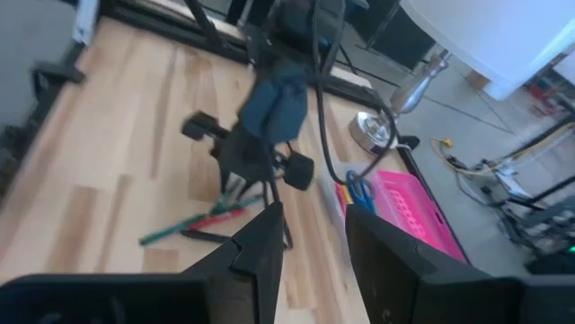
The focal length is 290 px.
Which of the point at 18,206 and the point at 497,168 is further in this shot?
the point at 497,168

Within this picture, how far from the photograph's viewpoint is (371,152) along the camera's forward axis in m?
0.709

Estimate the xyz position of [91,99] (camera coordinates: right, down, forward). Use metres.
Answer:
(-0.297, -0.098, 0.437)

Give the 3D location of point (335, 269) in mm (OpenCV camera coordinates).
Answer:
(73, 160, 444)

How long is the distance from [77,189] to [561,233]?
3.309 metres

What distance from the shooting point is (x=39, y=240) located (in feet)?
0.973

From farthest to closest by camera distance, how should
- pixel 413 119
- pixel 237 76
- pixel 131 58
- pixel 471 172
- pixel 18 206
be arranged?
1. pixel 413 119
2. pixel 471 172
3. pixel 237 76
4. pixel 131 58
5. pixel 18 206

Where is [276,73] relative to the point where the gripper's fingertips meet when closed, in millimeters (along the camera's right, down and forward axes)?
(-22, -111, 190)

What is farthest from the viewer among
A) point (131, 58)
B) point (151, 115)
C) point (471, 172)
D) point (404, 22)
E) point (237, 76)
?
point (404, 22)

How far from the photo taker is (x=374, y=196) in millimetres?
572

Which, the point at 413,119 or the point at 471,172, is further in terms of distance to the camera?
the point at 413,119

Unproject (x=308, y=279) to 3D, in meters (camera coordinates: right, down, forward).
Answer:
(0.029, 0.163, 0.412)

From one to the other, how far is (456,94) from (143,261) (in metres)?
5.357

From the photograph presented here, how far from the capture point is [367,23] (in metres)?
4.173

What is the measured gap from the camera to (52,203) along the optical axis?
323mm

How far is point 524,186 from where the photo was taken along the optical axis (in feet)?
10.375

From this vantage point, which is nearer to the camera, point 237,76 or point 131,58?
point 131,58

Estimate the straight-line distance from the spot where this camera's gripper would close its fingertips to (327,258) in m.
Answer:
0.369

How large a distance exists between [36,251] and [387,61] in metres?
4.762

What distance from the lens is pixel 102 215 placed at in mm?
341

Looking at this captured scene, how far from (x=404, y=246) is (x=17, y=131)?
461mm

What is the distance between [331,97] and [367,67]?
341.5 cm

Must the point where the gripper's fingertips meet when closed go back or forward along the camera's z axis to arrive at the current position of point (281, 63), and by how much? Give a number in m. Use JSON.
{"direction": "forward", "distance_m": 0.201}

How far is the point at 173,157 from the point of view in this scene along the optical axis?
43.9 centimetres

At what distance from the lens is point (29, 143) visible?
13.95 inches

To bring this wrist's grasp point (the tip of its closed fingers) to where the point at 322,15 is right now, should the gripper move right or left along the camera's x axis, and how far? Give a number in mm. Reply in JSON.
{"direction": "right", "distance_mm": 27}

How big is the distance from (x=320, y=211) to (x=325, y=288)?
133mm
